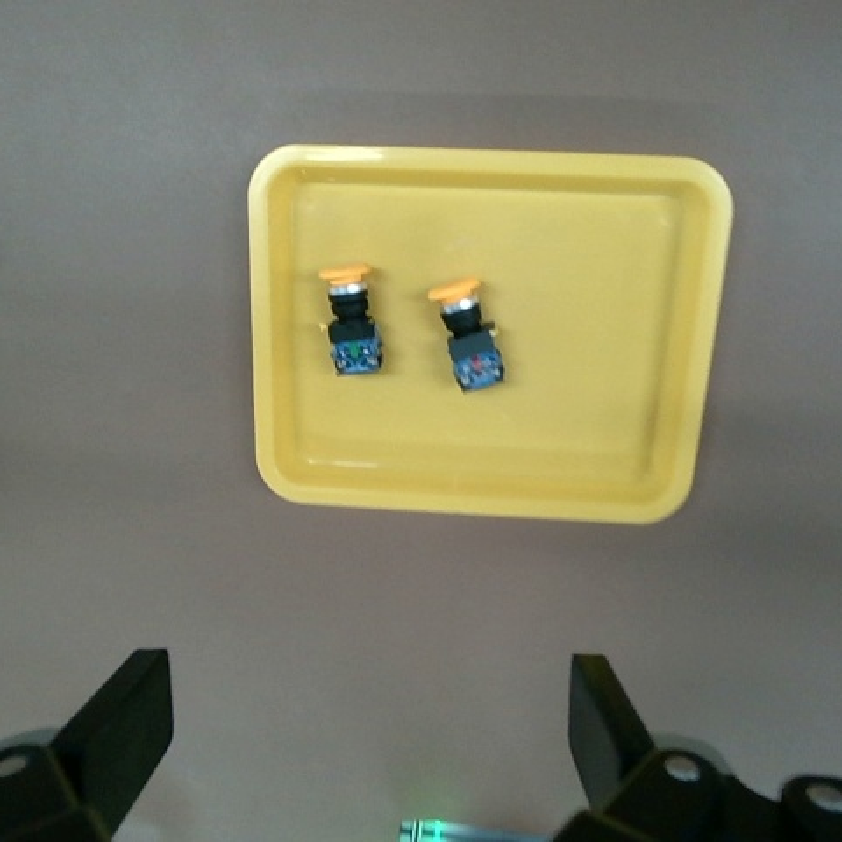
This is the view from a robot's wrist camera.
The tray less wide than 19 cm? Return a boolean. -> false
What's the depth to the tray (centimetres)? Just the number. -> 51.4
